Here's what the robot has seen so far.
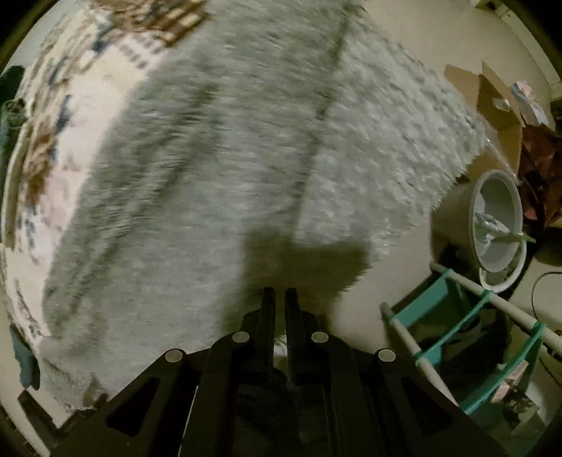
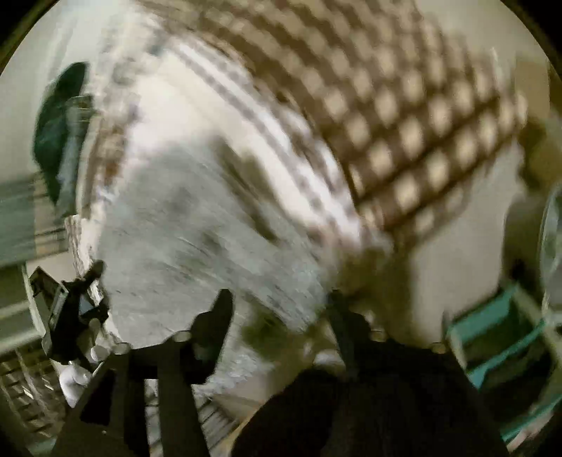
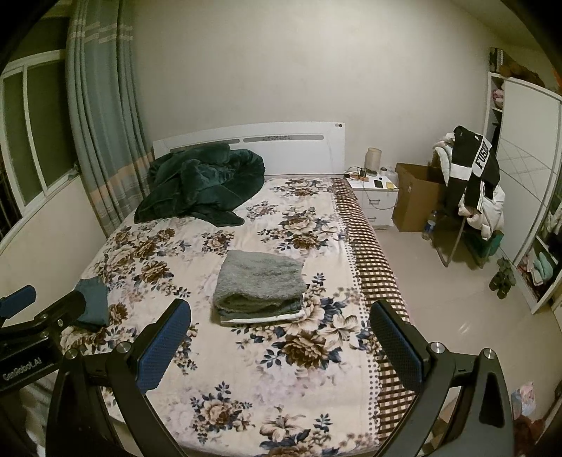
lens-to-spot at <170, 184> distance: 138.6 cm
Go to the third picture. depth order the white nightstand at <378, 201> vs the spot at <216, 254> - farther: The white nightstand at <378, 201>
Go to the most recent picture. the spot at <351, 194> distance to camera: 160.7 cm
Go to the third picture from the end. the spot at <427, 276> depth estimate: 56.7 cm
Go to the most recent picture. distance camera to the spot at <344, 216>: 135.2 cm
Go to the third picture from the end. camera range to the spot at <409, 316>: 55.3 cm
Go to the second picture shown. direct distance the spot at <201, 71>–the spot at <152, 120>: 10.5 cm
